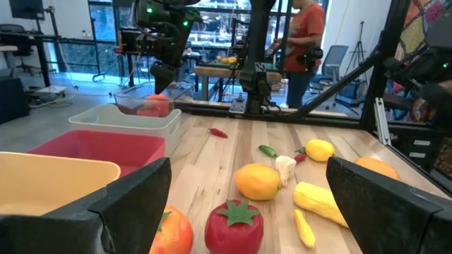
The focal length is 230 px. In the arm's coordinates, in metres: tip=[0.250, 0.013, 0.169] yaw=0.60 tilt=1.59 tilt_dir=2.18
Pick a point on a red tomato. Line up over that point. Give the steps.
Red tomato: at (236, 239)
Spot straight below the gripper: below the picture
Gap right in the picture ~ 0.006 m
Gap up in the picture ~ 0.085 m
Picture right, in the arm's axes = (cos(yaw), sin(yaw)) = (cos(0.60), sin(0.60)) = (0.825, 0.565)
Picture up, in the arm's axes = (-sin(yaw), cos(yaw)) = (-0.565, 0.825)
Move = gap right * picture right + gap up * picture up = 0.006 * (0.825, 0.565) + 0.085 * (-0.565, 0.825) = (-0.043, 0.074) m
Target = tip + move = (0.250, 0.013) + (-0.043, 0.074) = (0.207, 0.087) m
Distance to move = sqrt((-0.043)**2 + 0.074**2) = 0.086 m
Already lined up (within 0.02 m)? 0.086 >= 0.02, so no
